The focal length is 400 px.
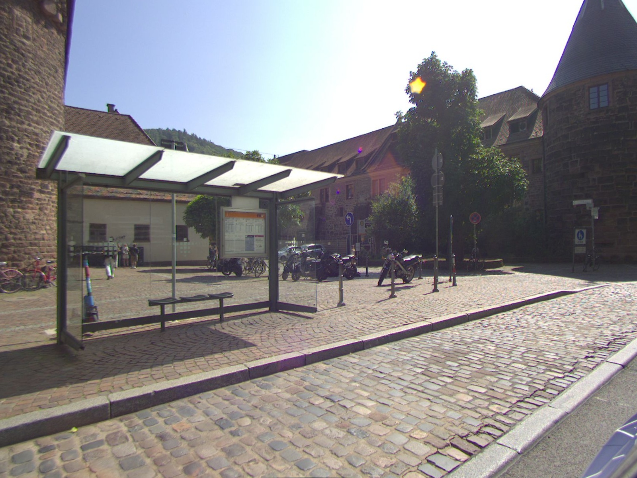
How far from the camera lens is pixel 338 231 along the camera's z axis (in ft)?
160

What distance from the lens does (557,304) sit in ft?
28.9

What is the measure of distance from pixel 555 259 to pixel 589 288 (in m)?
16.7

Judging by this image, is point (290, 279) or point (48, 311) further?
point (290, 279)

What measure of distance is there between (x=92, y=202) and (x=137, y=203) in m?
2.93

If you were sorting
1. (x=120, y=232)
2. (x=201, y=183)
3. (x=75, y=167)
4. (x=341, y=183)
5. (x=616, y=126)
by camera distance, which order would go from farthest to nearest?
(x=341, y=183), (x=120, y=232), (x=616, y=126), (x=201, y=183), (x=75, y=167)

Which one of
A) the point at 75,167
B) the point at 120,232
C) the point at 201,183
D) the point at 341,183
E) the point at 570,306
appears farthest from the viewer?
the point at 341,183

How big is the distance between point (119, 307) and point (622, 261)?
28462mm

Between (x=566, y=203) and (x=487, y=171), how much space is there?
9786 millimetres

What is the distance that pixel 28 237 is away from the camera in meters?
13.0

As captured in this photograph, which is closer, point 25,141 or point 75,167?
point 75,167

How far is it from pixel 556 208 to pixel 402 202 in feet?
35.7

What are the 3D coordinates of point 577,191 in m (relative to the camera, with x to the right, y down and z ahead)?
(17.20, -3.07, 26.53)

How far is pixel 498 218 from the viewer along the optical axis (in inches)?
1142

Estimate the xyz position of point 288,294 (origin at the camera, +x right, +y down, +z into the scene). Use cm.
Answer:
(-77, 137, 1023)

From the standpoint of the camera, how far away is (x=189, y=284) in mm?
13852

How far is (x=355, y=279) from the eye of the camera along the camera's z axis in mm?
14712

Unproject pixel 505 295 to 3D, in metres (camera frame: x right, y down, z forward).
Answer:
(4.31, 1.27, 9.25)

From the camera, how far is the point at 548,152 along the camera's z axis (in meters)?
29.6

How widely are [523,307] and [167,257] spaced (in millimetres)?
27060

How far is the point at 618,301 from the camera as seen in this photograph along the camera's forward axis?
9.28 metres

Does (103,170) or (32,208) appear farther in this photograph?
(32,208)

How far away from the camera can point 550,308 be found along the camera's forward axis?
328 inches
